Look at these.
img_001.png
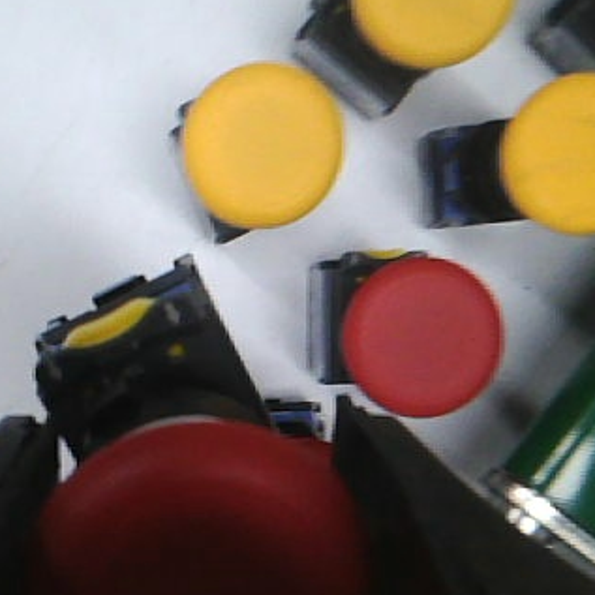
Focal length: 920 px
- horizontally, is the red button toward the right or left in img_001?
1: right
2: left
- 1
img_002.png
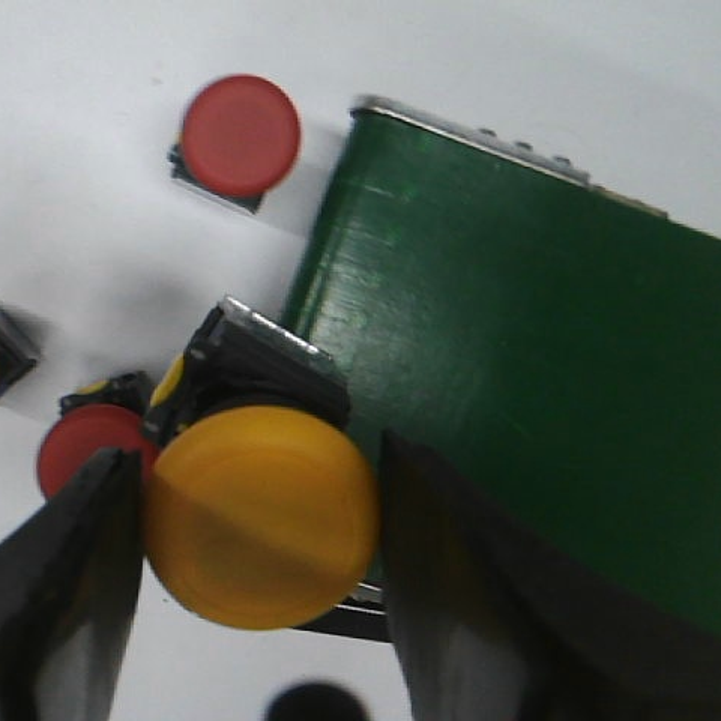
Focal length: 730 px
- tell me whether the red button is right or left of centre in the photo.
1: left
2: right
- 1
